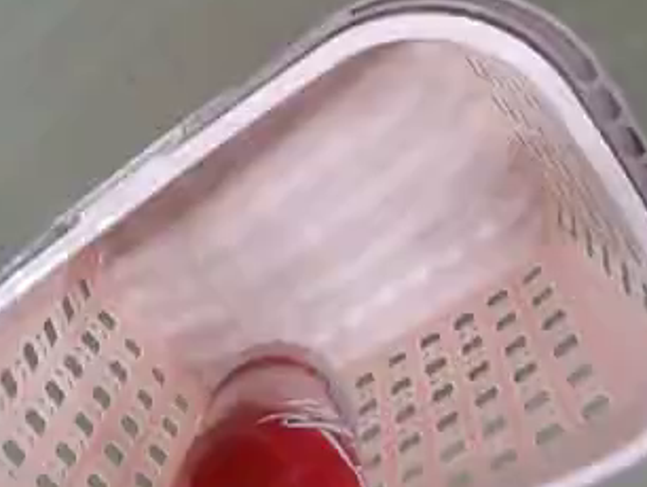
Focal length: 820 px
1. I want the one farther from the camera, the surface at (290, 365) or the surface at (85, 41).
the surface at (85, 41)
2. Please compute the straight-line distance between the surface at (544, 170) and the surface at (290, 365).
21.6 cm
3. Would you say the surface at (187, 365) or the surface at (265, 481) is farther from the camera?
the surface at (187, 365)
